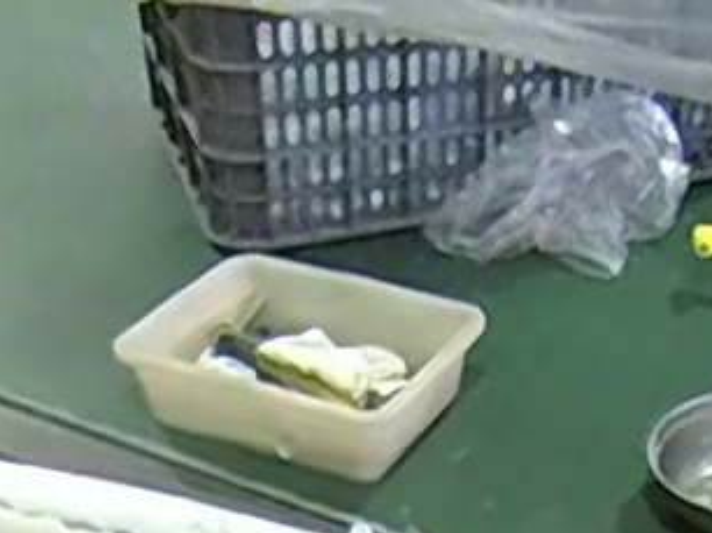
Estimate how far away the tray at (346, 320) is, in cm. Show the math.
Endpoints: (137, 322), (453, 402)
Actual size ≈ 24.9 cm
Size in the image = √((453 - 137)² + (402 - 322)²) = 326 px
Focal length ≈ 1370 px
Depth = focal length · actual size / size in the image = 1370 · 24.9 / 326 = 104.6 cm
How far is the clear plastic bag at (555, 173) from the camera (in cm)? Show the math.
Endpoints: (468, 260), (652, 97)
Actual size ≈ 23.1 cm
Size in the image = √((652 - 468)² + (260 - 97)²) = 246 px
Depth = focal length · actual size / size in the image = 1370 · 23.1 / 246 = 128.6 cm
